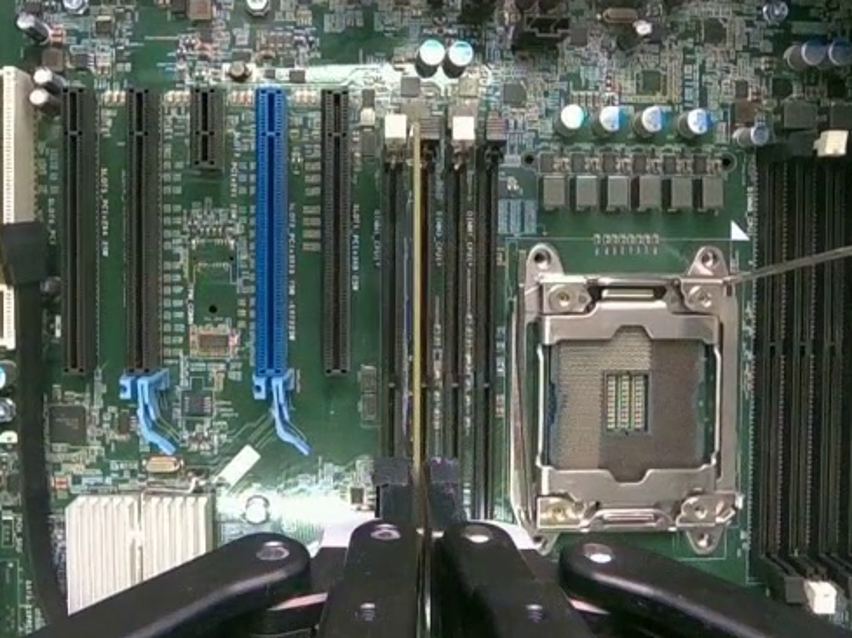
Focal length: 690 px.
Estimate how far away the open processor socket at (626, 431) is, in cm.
22.5
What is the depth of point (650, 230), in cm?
22.6
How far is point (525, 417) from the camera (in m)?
0.218
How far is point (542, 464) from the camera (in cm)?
22.3
